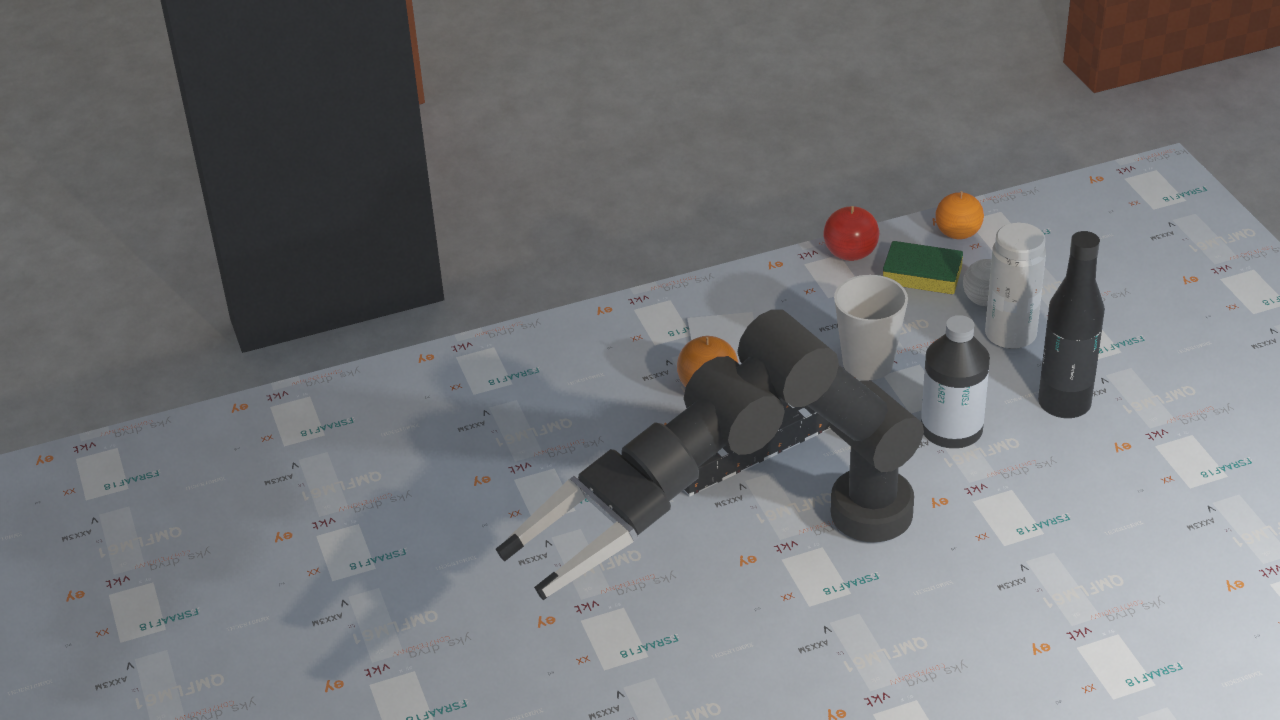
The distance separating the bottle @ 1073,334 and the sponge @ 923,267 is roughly 0.30 meters.
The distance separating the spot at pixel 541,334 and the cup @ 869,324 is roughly 0.41 meters.
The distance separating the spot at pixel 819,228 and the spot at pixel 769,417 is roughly 1.92 meters.
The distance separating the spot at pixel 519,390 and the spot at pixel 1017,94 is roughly 2.06 meters.
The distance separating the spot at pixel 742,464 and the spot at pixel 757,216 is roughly 1.67 meters.
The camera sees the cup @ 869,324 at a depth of 2.33 meters.
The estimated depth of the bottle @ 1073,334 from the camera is 2.26 meters.
